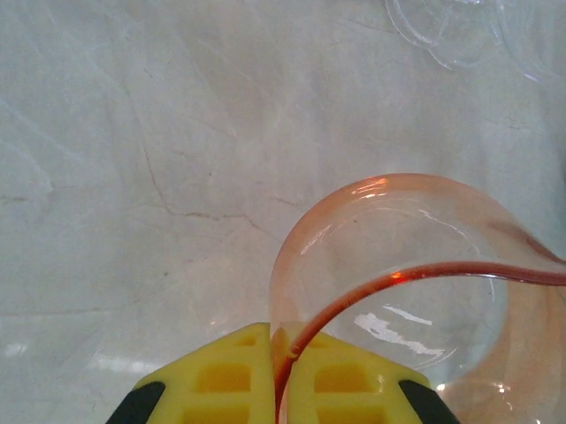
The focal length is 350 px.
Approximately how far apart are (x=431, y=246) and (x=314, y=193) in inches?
3.06

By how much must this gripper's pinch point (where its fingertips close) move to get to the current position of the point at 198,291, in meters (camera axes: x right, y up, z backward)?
(-0.038, -0.002, -0.072)

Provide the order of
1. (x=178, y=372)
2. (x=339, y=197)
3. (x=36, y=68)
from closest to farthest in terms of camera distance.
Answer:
(x=178, y=372), (x=36, y=68), (x=339, y=197)

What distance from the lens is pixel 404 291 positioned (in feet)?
0.653

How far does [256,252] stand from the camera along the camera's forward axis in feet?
0.560

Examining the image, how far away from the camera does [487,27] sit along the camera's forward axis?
197 mm

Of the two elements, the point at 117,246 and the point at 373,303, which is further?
the point at 373,303

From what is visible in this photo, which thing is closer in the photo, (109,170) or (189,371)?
(189,371)

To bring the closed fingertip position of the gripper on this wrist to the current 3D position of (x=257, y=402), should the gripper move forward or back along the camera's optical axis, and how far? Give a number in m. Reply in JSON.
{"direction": "back", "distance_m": 0.036}

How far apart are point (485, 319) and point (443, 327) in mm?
31

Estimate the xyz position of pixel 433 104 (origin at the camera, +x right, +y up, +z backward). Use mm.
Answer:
(87, 60, -192)

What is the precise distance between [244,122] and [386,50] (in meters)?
0.086

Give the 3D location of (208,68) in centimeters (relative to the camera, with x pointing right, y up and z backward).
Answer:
(-3.2, 6.6, -15.7)

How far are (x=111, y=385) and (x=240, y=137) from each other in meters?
0.129

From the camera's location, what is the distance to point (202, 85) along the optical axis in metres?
0.157

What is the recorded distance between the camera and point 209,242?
0.164 meters

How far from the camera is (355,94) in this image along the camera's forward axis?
0.178m

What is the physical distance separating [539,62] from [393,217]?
13.6cm

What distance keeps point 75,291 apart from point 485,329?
232mm

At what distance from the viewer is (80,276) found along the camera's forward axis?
14.9cm

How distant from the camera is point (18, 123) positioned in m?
0.138

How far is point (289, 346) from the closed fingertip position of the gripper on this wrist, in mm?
18

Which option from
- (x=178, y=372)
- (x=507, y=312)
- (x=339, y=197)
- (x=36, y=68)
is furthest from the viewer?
(x=507, y=312)

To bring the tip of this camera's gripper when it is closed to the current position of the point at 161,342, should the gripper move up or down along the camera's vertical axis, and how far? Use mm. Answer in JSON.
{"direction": "down", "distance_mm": 25}

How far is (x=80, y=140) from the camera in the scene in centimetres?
14.5

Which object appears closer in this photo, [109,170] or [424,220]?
[109,170]

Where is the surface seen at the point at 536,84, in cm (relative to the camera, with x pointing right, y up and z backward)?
(15.9, 7.9, -21.1)
